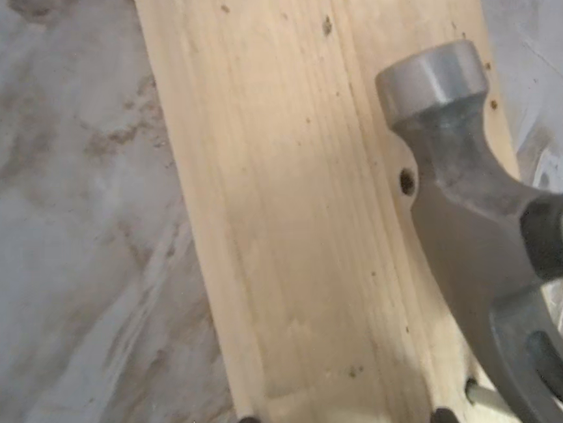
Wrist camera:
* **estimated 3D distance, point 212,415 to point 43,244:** 5.6 cm.
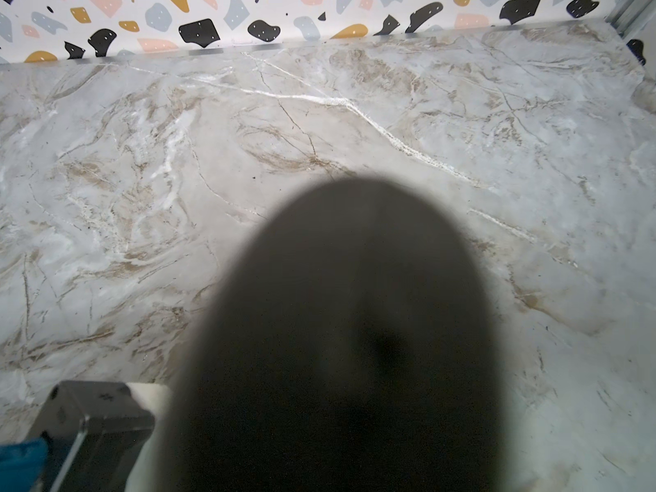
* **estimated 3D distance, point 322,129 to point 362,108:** 6.2 cm.
